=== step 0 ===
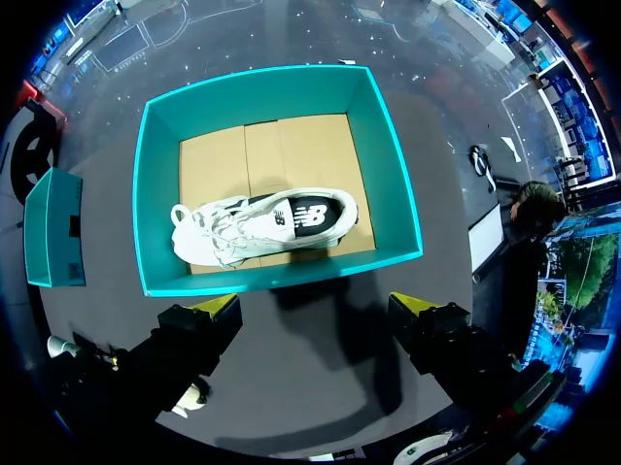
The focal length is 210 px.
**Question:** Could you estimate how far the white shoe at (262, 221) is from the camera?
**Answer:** Approximately 26.3 centimetres.

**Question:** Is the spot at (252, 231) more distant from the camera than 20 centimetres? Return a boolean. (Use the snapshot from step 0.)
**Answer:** true

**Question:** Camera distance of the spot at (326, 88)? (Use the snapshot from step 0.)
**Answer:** 29.1 centimetres from the camera.

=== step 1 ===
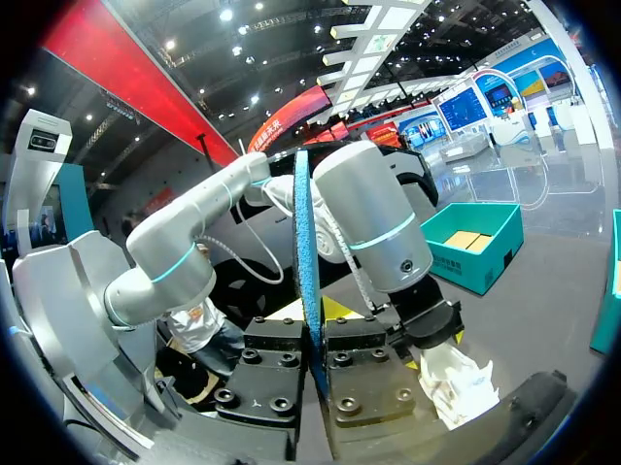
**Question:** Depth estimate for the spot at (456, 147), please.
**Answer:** The depth is 484.8 centimetres.

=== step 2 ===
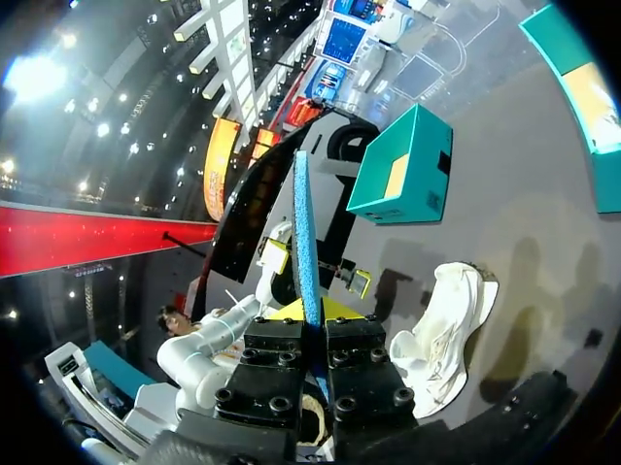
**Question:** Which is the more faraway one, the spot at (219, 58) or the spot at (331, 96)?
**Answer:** The spot at (331, 96) is farther.

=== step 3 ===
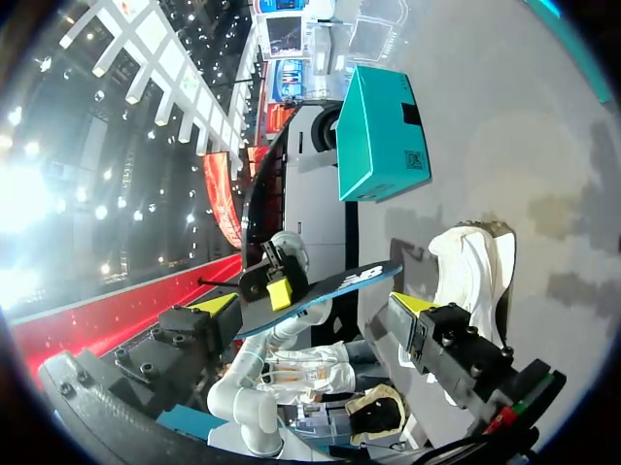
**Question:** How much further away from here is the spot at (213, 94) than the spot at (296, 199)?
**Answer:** 322.6 centimetres.

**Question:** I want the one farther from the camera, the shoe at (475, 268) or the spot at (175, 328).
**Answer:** The shoe at (475, 268), it's more distant.

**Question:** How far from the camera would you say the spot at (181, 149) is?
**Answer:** Approximately 526.0 centimetres.

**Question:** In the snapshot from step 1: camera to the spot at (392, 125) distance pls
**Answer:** 625.2 centimetres from the camera.

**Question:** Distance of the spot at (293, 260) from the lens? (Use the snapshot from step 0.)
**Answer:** The depth is 35.5 centimetres.

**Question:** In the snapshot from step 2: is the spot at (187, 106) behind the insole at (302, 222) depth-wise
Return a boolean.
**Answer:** true

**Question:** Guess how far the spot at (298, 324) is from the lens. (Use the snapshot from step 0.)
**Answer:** Roughly 35.1 centimetres from the viewpoint.

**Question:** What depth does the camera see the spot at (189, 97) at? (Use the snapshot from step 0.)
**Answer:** The spot at (189, 97) sits about 23.3 centimetres away.

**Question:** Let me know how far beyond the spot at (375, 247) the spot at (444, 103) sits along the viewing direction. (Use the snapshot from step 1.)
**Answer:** Around 505.9 centimetres, I think.

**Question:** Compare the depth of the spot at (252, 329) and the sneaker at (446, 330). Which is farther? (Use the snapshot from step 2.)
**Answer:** I think the sneaker at (446, 330).

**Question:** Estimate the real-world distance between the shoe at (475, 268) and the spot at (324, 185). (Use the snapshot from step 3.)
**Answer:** I get 261.8 centimetres.

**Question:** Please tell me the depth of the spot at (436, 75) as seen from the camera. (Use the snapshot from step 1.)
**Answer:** It's roughly 557.6 centimetres from the lens.

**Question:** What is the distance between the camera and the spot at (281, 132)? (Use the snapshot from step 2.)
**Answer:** About 647.0 centimetres.

